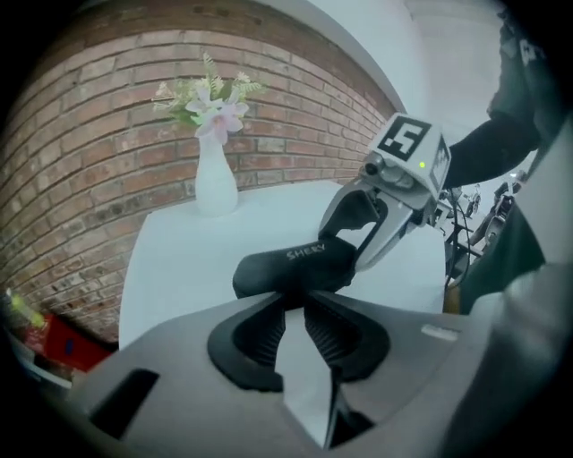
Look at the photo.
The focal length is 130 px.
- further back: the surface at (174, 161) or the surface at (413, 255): the surface at (174, 161)
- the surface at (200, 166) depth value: 246 mm
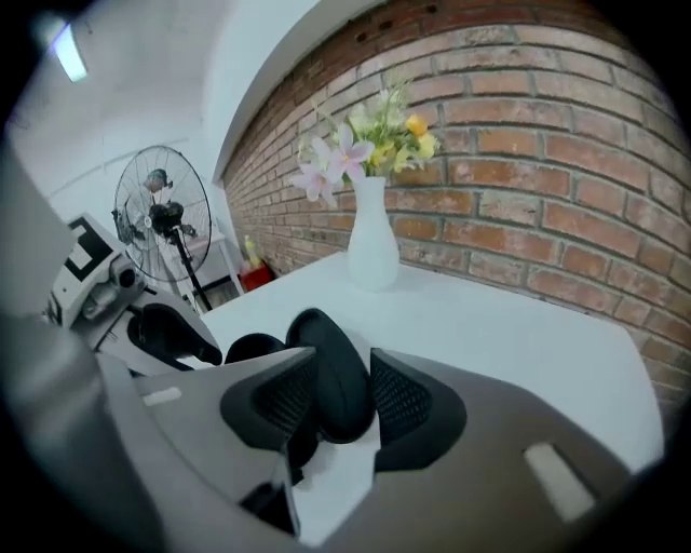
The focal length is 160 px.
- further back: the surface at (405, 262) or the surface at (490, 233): the surface at (405, 262)
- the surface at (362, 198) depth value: 261 mm
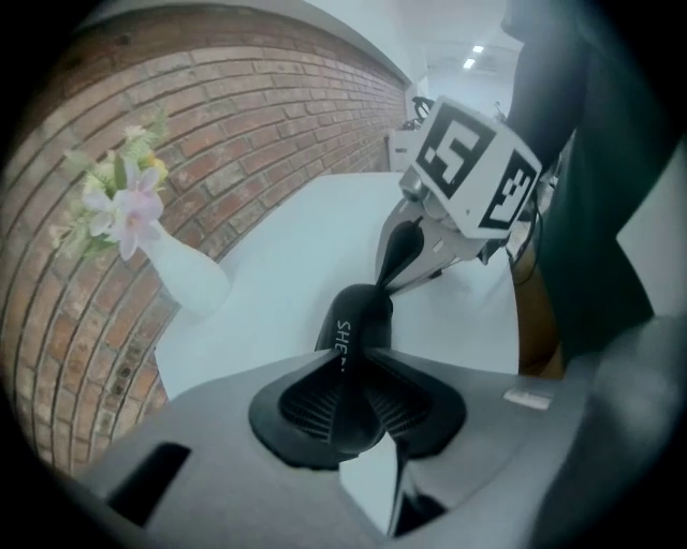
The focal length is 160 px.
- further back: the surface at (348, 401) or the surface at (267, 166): the surface at (267, 166)
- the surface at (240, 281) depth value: 293 mm
